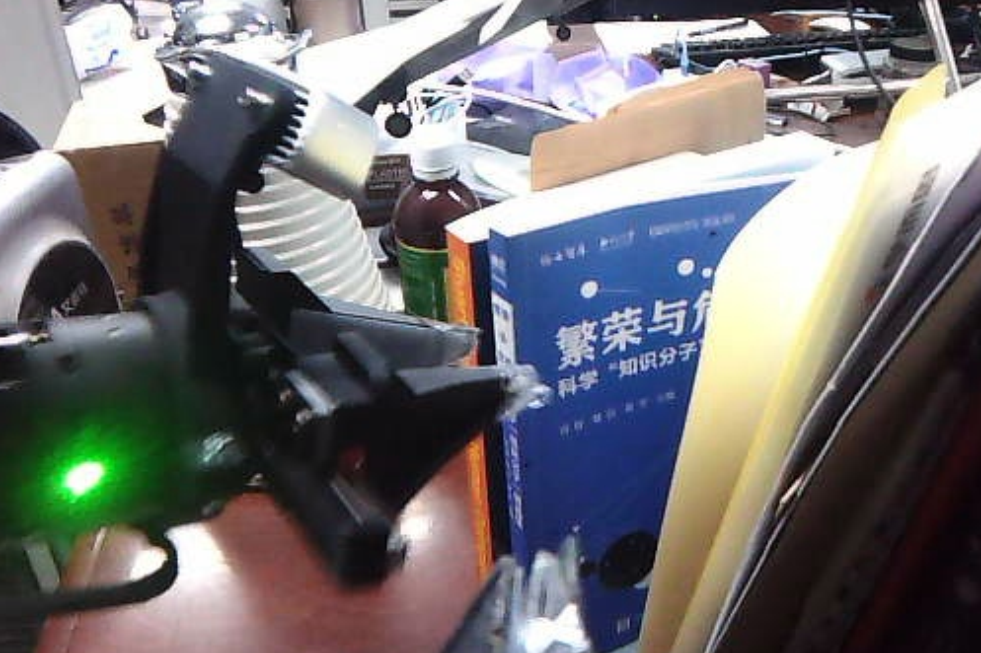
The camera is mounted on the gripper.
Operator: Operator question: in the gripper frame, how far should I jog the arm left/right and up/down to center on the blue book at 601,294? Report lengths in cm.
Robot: Right by 0.4 centimetres; down by 11.8 centimetres.
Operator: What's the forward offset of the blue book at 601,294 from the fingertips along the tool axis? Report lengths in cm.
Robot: 21.8 centimetres.
